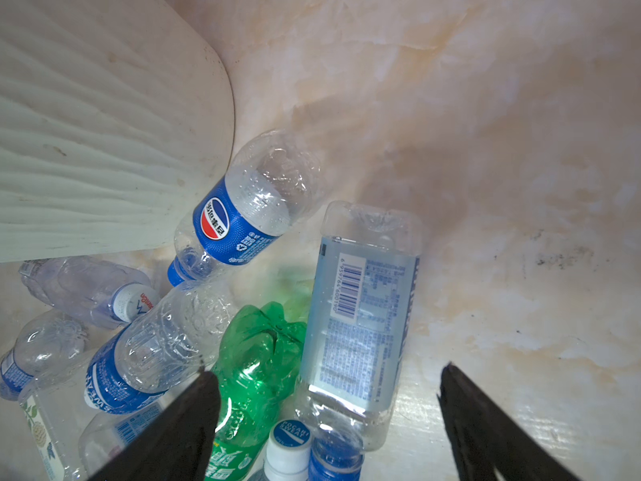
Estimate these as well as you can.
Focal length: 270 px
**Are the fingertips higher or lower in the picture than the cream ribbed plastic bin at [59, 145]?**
lower

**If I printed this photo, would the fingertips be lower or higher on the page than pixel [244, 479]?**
higher

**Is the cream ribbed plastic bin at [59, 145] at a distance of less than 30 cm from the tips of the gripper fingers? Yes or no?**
yes

